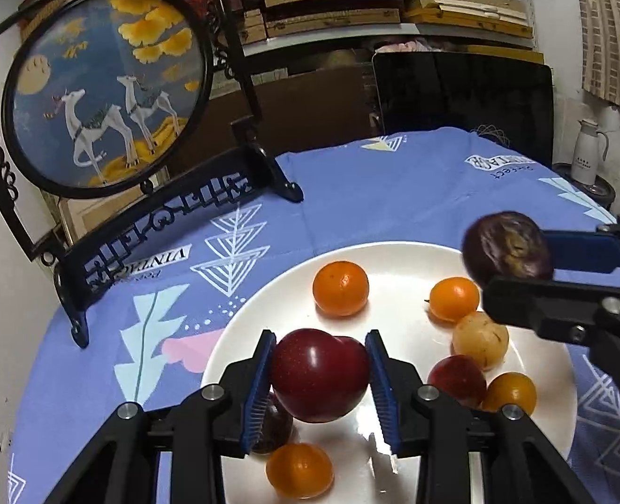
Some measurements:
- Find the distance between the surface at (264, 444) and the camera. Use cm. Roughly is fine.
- roughly 14cm
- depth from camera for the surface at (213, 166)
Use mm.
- roughly 402mm
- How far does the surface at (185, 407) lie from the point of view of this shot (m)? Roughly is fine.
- roughly 0.07m
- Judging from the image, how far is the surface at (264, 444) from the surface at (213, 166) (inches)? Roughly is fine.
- roughly 15in
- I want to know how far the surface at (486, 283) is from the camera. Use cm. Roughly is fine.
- roughly 9cm
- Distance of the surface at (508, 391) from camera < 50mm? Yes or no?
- no
